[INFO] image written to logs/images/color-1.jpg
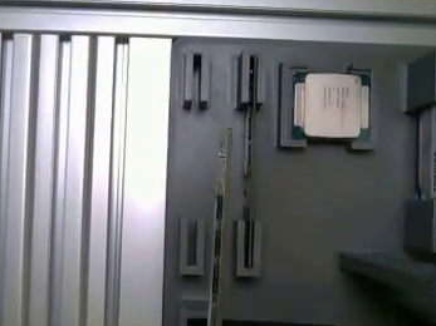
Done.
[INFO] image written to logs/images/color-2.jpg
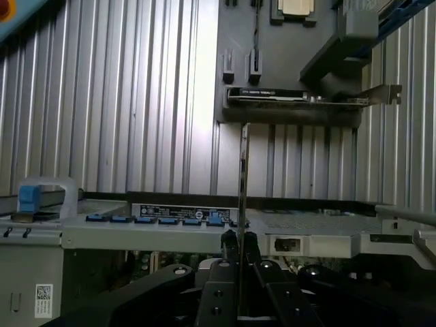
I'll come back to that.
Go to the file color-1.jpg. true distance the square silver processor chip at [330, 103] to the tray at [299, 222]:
81 mm.
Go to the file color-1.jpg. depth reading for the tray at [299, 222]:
336 mm.
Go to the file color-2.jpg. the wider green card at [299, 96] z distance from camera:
300 mm.
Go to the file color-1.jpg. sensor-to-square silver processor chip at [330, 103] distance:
333 mm.
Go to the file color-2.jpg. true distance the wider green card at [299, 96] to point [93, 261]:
277 mm.
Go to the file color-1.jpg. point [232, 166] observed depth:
334 mm.
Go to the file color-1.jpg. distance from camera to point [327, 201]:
340 mm.
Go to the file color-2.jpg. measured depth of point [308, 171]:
378 mm.
